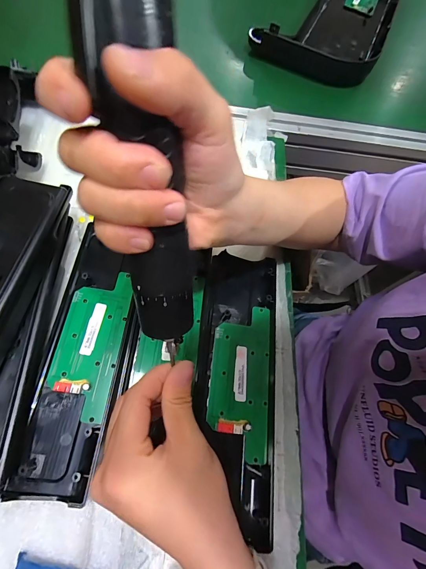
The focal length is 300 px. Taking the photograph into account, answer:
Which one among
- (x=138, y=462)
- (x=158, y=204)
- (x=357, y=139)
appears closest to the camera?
(x=158, y=204)

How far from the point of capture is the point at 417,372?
22.1 centimetres

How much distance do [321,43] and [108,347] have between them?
62.4 cm

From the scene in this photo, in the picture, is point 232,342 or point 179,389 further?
point 232,342

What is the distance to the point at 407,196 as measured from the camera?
0.880ft

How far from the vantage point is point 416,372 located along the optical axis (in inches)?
8.74

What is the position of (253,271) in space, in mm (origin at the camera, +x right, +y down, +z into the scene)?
(43, -14, 320)

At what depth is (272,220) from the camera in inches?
8.77

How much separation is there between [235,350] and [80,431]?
15.2 centimetres

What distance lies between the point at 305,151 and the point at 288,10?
0.58m

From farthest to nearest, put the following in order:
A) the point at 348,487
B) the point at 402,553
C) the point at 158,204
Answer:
the point at 348,487
the point at 402,553
the point at 158,204

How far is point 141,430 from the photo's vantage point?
17.1cm

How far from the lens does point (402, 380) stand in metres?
0.23

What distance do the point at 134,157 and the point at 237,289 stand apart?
0.21 metres

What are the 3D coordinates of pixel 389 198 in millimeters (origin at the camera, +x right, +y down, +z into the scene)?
(166, -81, 280)

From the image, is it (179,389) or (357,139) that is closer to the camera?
(179,389)

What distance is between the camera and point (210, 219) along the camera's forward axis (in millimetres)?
173

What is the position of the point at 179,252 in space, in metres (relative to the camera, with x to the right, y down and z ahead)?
(-0.018, -0.017, 0.155)

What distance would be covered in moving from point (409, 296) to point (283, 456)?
17.7cm

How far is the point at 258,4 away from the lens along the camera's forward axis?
0.77 meters

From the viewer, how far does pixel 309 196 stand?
271 mm

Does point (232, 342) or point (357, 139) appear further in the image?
point (357, 139)

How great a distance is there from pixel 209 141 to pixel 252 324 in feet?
0.65
